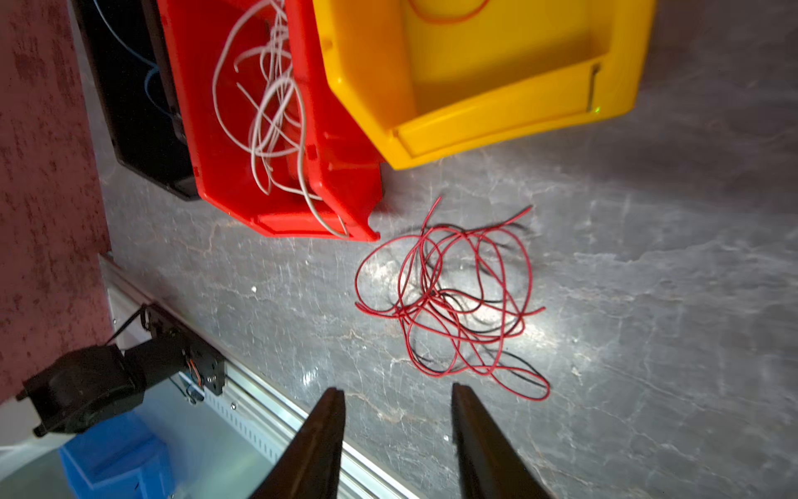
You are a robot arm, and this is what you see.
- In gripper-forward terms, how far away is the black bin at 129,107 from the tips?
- About 22.1 centimeters, forward only.
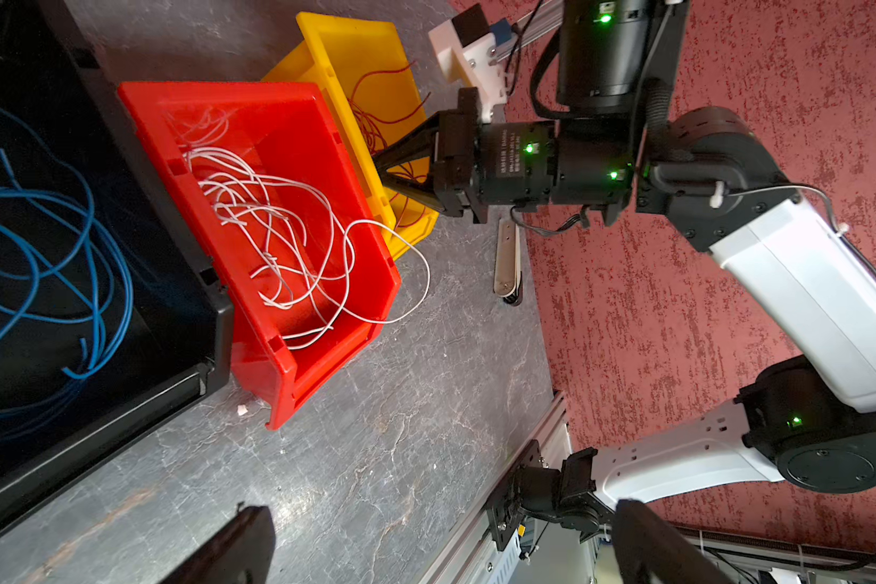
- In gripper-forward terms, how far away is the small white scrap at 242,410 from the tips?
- About 13.3 centimeters, forward only.
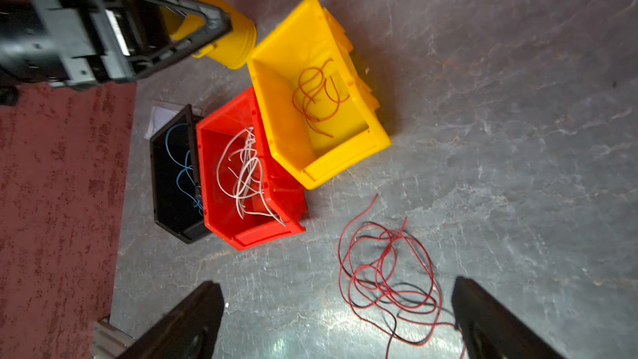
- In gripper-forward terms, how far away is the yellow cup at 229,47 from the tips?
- About 38.2 centimeters, forward only.
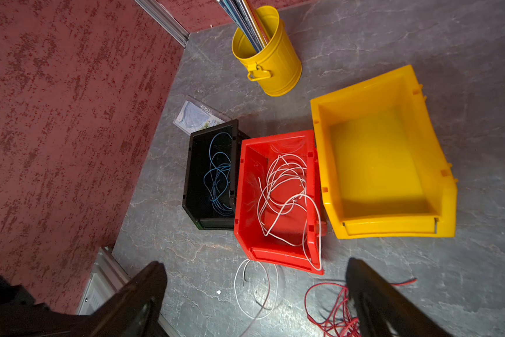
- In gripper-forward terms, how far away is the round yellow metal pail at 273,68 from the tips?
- About 31.2 centimeters, forward only.
